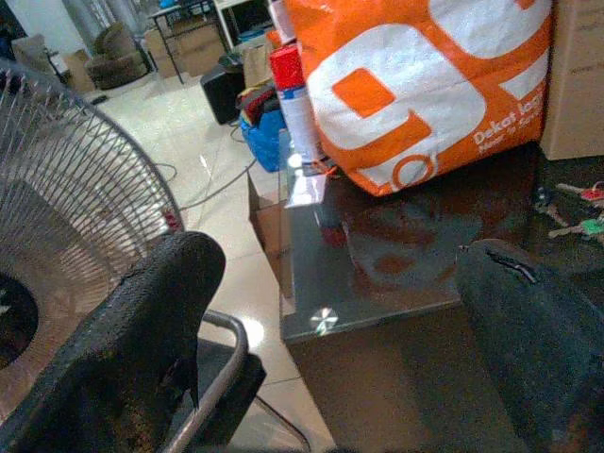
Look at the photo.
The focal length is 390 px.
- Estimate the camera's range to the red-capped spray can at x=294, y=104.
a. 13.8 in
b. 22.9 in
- b.
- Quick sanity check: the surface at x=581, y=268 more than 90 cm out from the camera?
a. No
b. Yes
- a.
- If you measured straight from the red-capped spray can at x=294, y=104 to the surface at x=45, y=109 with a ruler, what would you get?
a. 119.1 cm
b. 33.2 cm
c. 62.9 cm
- b.
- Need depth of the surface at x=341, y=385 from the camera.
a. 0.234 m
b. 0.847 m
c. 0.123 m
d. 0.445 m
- d.
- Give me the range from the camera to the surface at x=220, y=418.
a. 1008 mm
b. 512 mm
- b.
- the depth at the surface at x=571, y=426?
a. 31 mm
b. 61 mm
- b.
